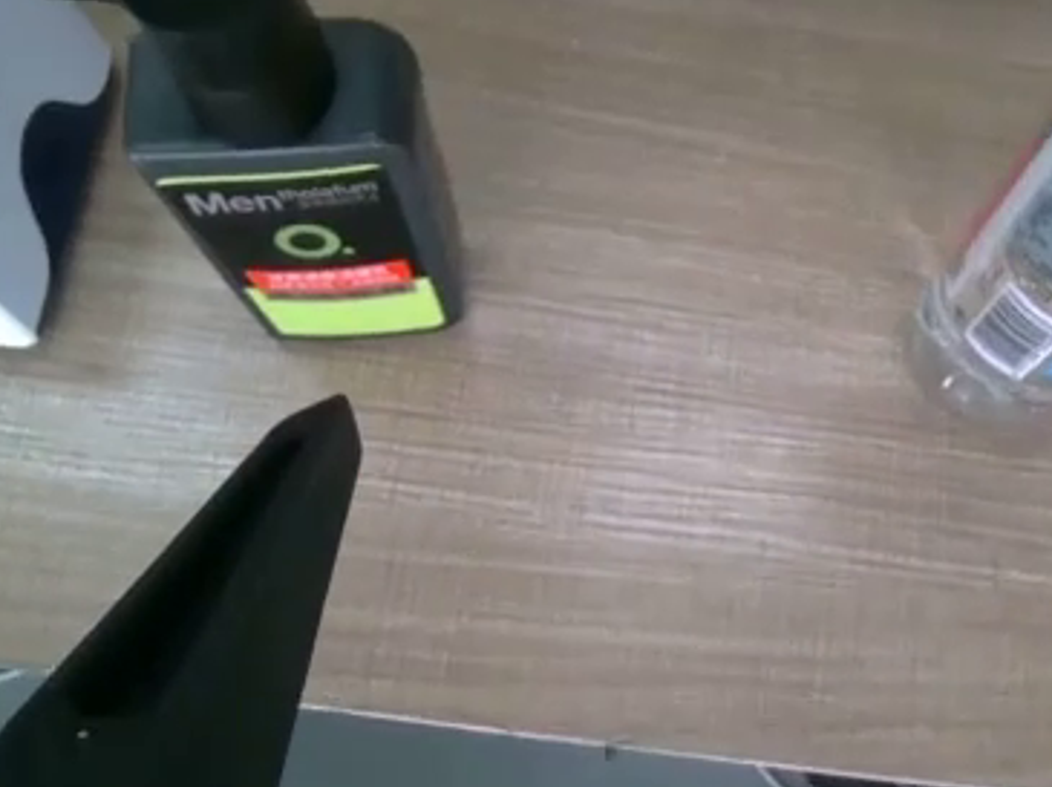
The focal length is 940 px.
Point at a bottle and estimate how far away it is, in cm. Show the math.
Location: (283, 151)
Opposite edges: (154, 186), (409, 52)
Apparent size = √((409 − 154)² + (186 − 52)²) = 288 px
Real size ≈ 6.5 cm
Depth = focal length × real size ÷ apparent size = 940 × 6.5 ÷ 288 = 21.2 cm
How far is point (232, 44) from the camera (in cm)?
17.8
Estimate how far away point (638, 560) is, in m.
0.28
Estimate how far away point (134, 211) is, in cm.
31.1
